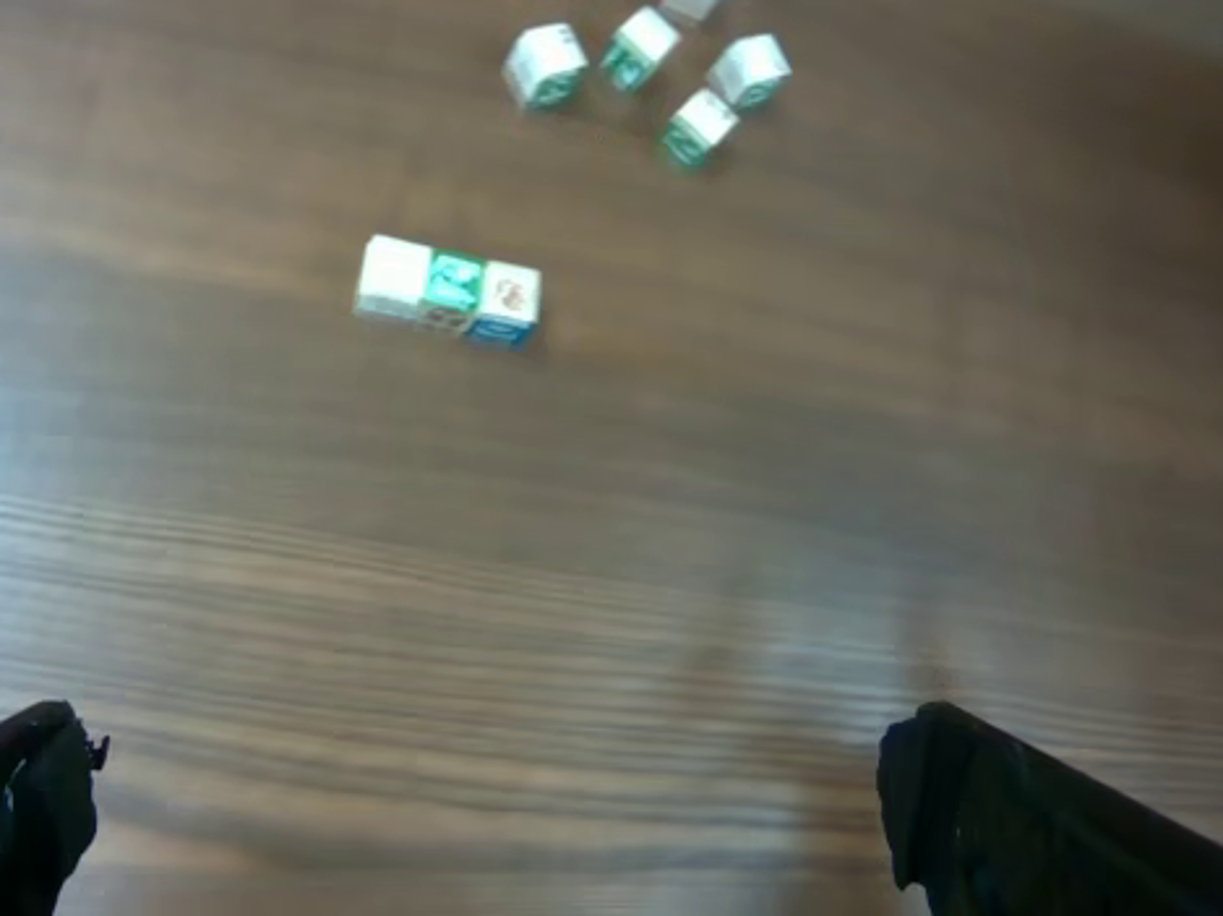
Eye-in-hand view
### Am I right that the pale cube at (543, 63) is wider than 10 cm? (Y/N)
N

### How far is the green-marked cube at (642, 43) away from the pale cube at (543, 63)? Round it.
7 cm

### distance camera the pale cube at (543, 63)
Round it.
49 cm

